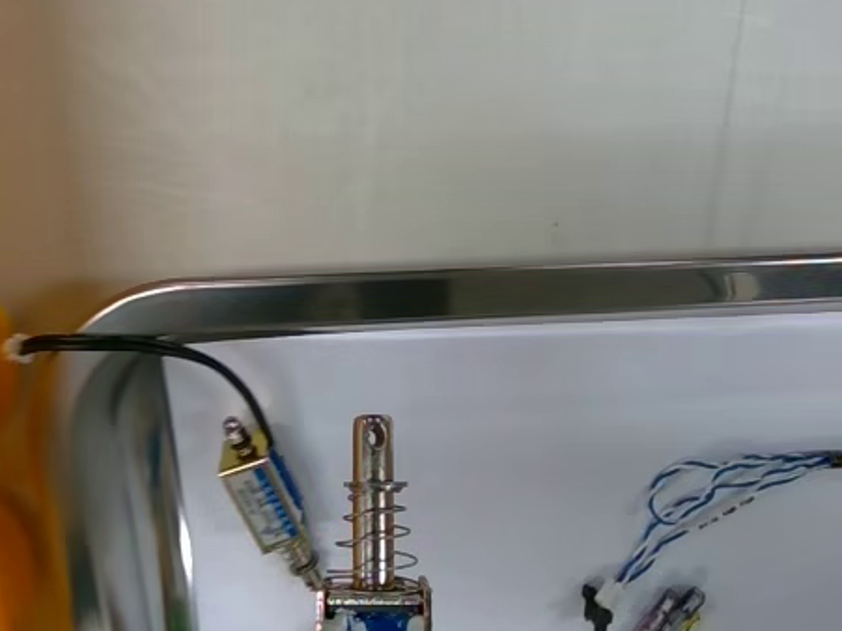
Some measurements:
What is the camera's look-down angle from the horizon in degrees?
72 degrees.
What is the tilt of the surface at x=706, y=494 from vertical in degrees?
90 degrees.
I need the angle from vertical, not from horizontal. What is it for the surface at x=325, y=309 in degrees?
87 degrees.
